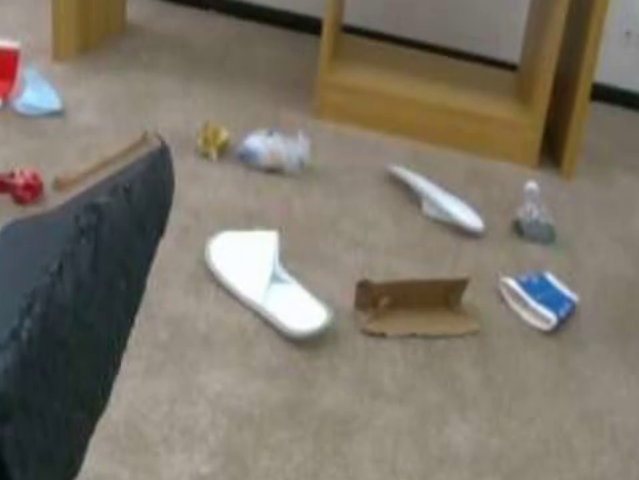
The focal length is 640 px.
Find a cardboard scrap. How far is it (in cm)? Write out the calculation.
Pixel: (408, 307)
Opposite edges: (355, 309), (464, 307)
Size in the image = √((464 − 355)² + (309 − 307)²) = 109 px
Real size ≈ 19.1 cm
Distance from the camera = focal length × real size ÷ size in the image = 640 × 19.1 ÷ 109 = 112.1 cm
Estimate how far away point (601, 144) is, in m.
1.898
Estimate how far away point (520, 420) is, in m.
0.915
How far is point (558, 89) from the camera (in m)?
1.703
